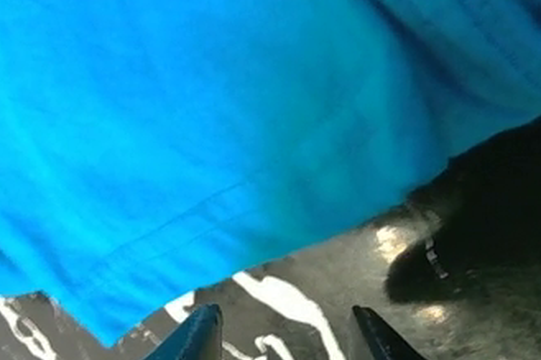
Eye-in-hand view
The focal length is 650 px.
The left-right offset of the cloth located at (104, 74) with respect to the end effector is 3.8 centimeters left.
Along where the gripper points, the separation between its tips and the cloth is 3.5 centimeters.
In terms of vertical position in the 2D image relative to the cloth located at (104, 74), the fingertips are further down.
